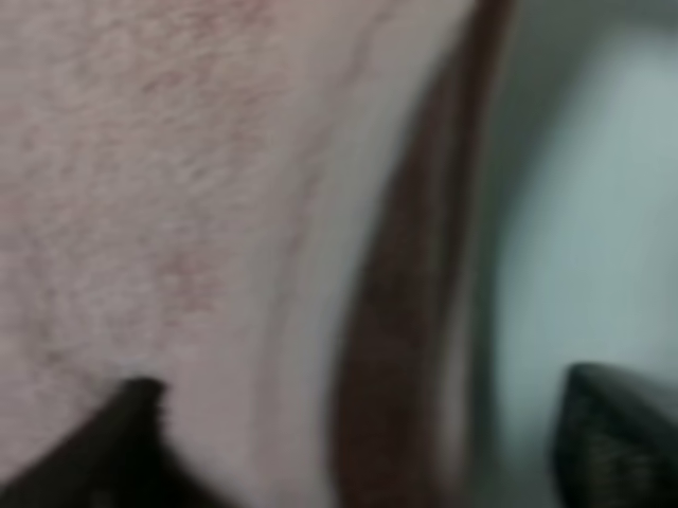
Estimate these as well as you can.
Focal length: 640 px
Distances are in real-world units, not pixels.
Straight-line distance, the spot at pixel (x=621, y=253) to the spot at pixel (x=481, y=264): two centimetres.
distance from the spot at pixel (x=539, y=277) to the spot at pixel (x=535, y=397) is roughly two centimetres
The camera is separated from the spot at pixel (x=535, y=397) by eleven centimetres.
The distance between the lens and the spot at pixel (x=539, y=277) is eleven centimetres.
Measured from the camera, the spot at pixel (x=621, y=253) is eleven centimetres away.
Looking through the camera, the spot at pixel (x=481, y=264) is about eleven centimetres away.
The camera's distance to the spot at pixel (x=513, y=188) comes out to eleven centimetres.
